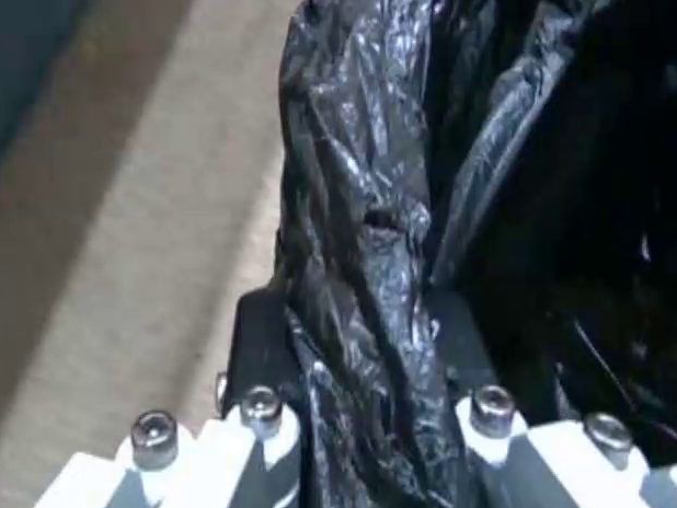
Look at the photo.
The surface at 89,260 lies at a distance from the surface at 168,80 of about 15.5 centimeters.
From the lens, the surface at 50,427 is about 36.9 centimeters away.
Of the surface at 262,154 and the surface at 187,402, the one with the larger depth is the surface at 262,154.
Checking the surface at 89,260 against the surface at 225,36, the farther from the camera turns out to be the surface at 225,36.
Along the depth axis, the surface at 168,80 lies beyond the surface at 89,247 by 7.3 centimeters.
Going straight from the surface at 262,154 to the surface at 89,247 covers 15.6 centimeters.
